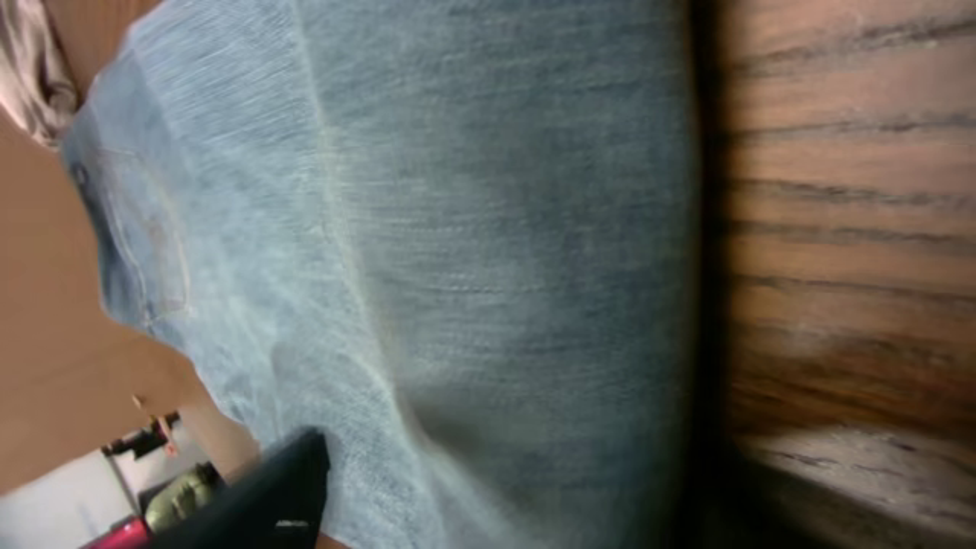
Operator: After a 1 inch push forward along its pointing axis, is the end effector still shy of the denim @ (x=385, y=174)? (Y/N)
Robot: N
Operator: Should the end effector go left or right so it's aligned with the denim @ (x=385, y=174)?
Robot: Left
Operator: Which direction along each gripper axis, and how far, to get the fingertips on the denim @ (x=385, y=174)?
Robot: 1.7 cm left, 5.0 cm up, 1.5 cm forward
